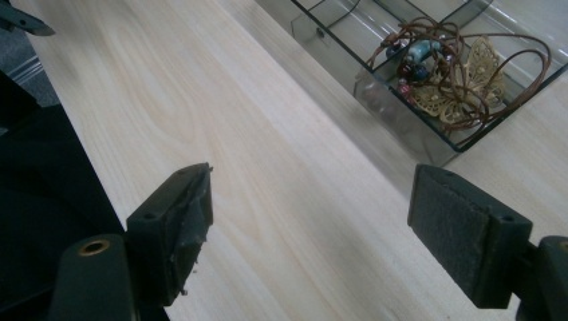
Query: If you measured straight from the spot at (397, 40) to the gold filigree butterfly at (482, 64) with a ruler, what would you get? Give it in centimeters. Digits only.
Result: 4.6
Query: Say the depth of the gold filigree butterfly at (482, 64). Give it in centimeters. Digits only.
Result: 15.1
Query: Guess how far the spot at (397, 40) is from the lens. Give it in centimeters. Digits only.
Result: 16.5
